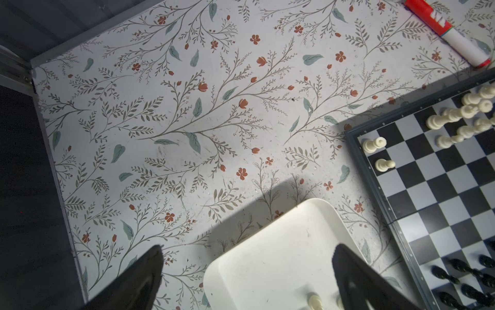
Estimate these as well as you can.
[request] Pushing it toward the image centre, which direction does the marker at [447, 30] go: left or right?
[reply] Left.
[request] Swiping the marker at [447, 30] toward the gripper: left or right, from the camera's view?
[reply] Left.
